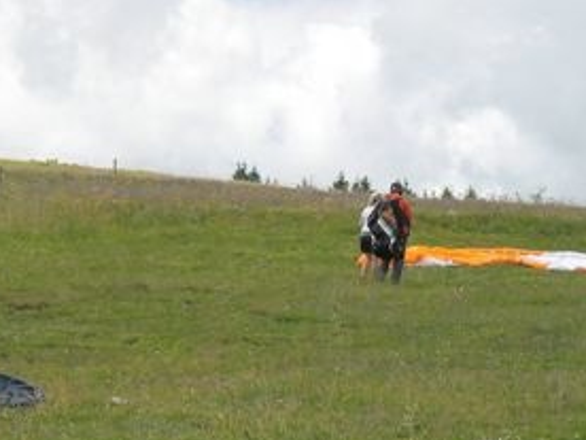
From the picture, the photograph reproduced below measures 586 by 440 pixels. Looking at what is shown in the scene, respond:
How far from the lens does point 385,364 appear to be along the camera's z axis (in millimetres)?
17526

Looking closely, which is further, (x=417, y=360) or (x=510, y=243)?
(x=510, y=243)

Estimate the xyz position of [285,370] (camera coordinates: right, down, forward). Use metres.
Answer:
(-0.10, 2.10, 17.07)

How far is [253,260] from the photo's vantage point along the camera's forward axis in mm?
30790

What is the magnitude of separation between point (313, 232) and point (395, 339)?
14.7 meters

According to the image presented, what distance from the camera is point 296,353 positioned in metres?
19.0

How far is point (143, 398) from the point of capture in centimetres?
1495

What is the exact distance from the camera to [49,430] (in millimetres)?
12948

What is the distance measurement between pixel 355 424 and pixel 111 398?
3754 millimetres

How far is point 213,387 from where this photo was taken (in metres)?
15.6

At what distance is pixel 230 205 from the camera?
38.8 meters

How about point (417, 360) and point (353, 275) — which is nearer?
point (417, 360)

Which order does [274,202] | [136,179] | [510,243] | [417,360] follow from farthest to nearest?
[136,179] > [274,202] > [510,243] > [417,360]

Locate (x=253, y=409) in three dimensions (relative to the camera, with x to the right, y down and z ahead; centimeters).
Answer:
(-44, 213, 1376)

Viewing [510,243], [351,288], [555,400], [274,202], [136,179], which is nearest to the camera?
[555,400]

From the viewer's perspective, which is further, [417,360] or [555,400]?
[417,360]

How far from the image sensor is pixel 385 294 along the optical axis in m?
25.1

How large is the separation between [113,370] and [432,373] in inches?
182

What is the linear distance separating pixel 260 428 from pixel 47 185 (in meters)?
36.6

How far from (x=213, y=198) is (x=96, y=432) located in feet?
95.8

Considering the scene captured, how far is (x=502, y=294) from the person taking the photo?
25.4 m

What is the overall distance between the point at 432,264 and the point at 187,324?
9.31 m

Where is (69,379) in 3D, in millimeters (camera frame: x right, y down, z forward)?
(-3135, 2232, 16902)
